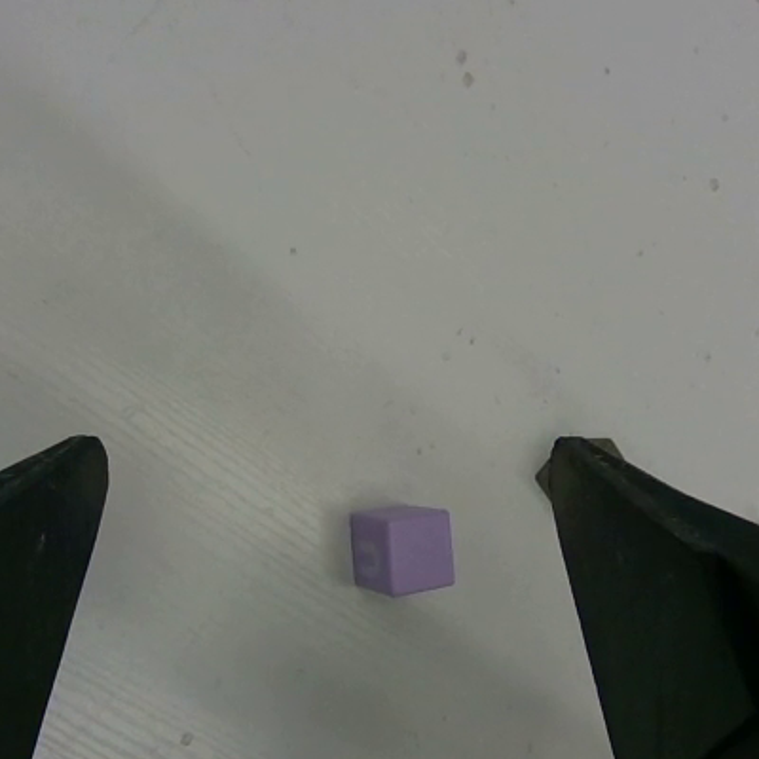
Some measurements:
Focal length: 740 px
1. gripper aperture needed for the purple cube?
~4.0 centimeters.
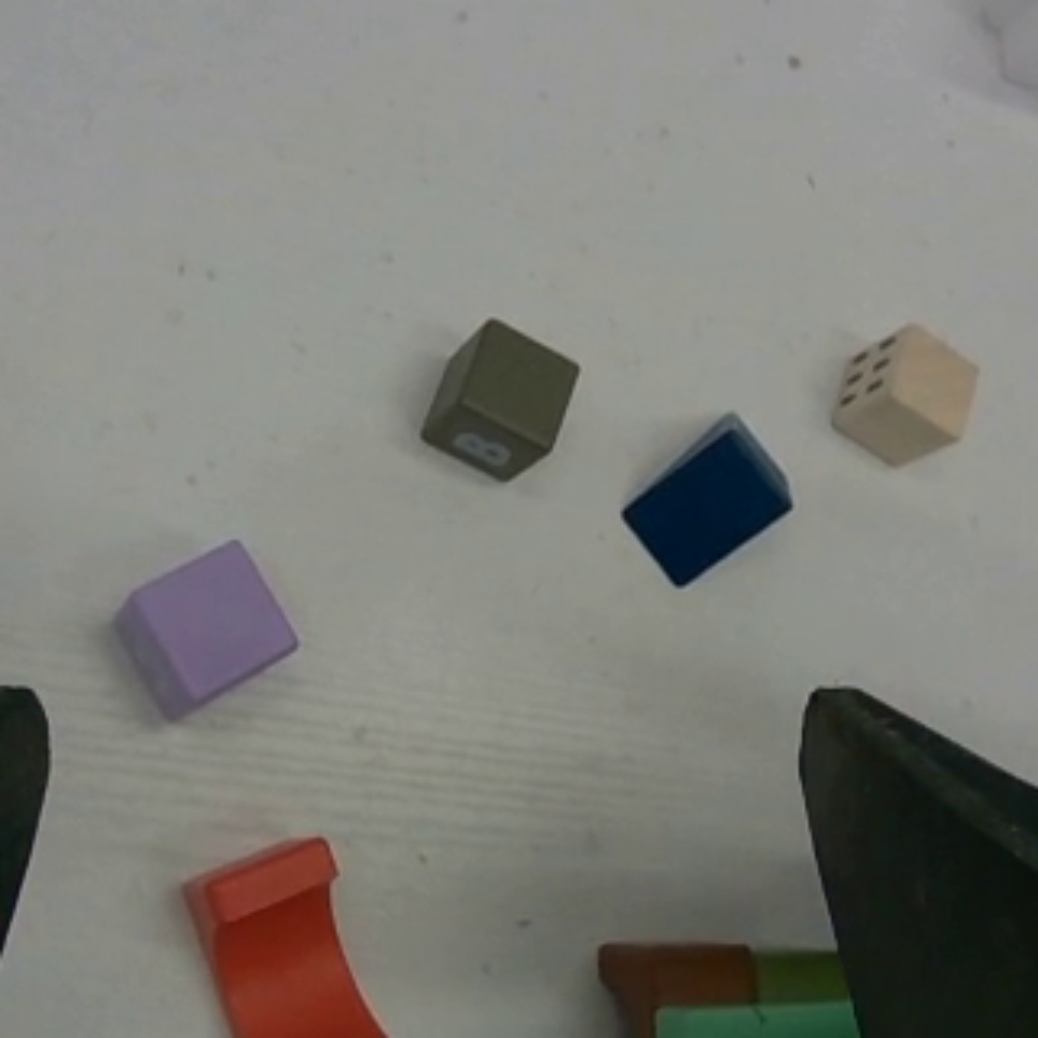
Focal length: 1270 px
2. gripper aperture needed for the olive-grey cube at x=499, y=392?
~3.4 centimeters.
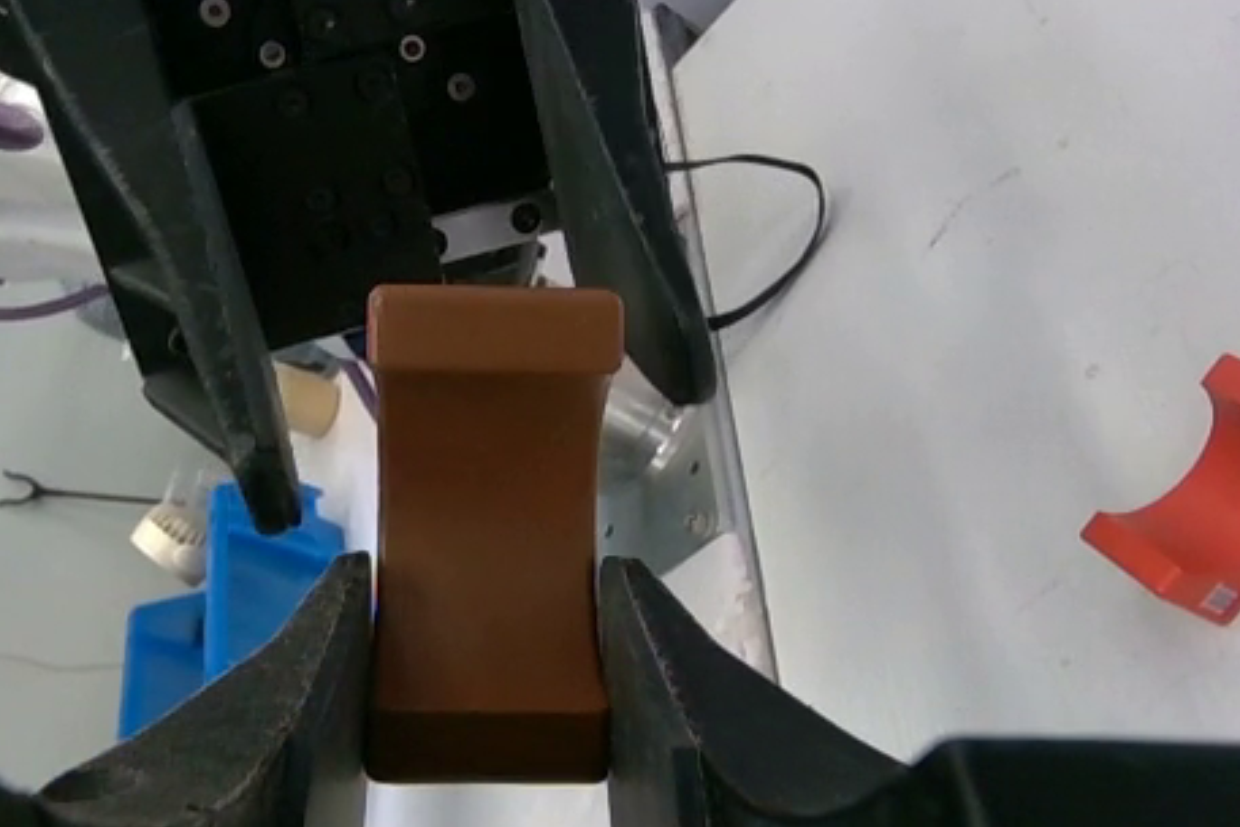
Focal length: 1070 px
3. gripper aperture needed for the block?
~2.9 centimeters.
